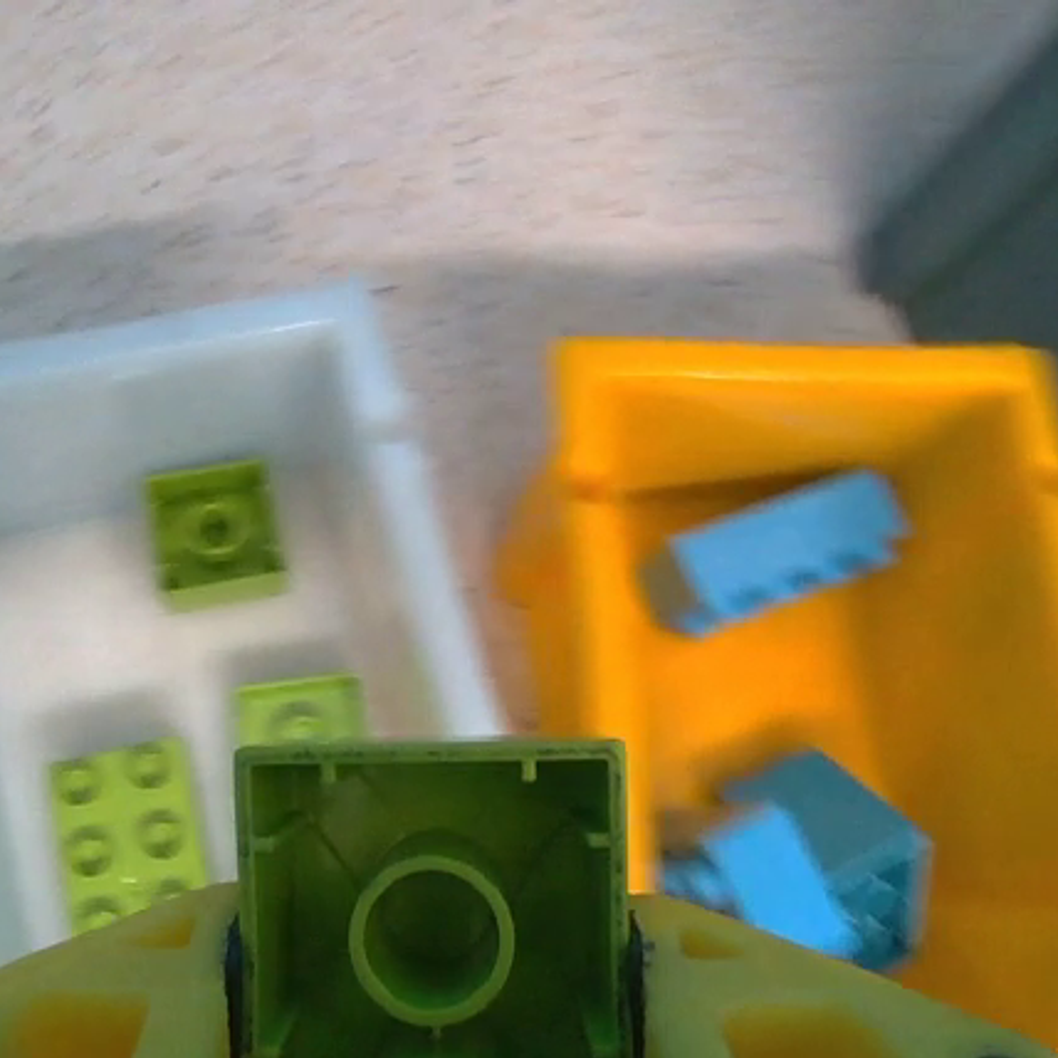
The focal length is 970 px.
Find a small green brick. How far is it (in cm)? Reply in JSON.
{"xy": [127, 834], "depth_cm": 22.0}
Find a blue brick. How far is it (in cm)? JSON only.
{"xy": [826, 532], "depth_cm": 25.1}
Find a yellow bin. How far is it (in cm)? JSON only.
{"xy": [952, 673], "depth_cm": 24.3}
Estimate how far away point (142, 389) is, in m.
0.198
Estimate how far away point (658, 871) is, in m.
0.215
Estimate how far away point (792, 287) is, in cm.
31.2
